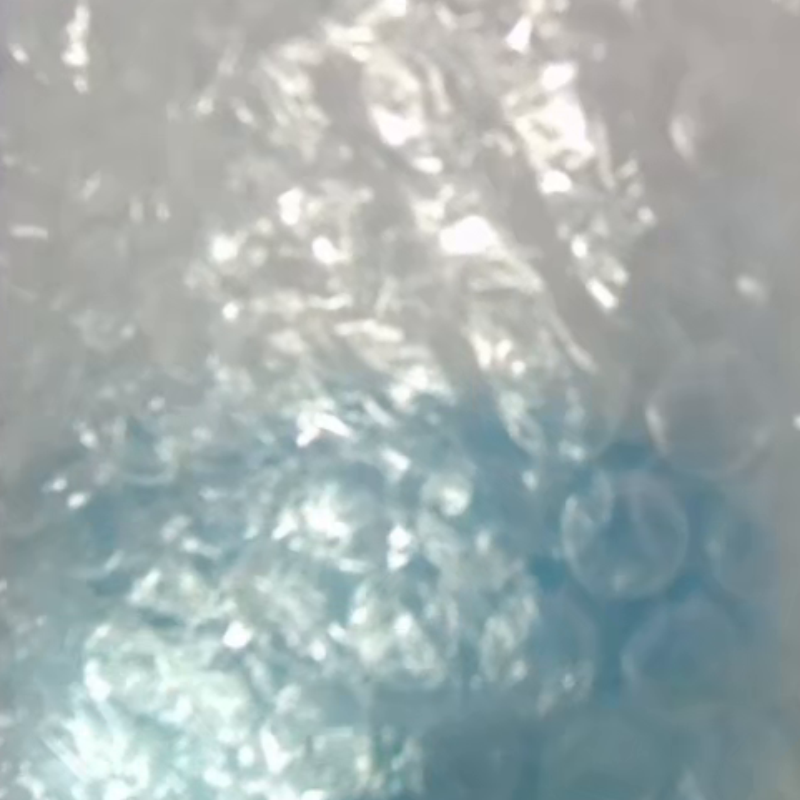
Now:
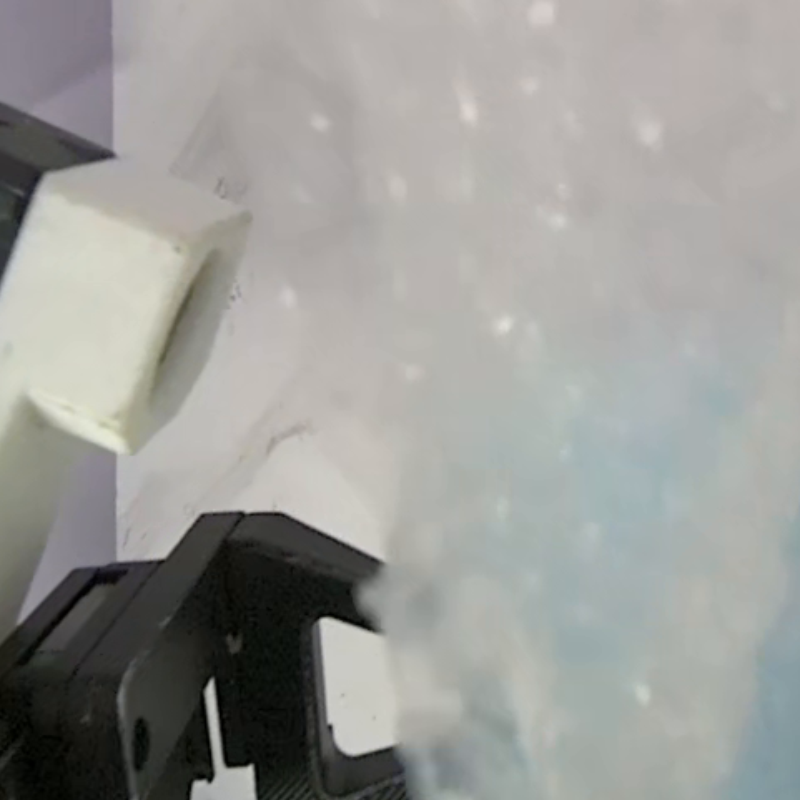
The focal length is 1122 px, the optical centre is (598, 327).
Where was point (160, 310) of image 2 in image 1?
moved
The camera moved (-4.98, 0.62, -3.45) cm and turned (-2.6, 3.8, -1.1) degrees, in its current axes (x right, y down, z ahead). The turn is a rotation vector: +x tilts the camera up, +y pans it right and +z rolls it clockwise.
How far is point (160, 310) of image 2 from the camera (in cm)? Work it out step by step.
In image 1: it moved, so can't triangulate
Estimated depth ≈ 14.6 cm
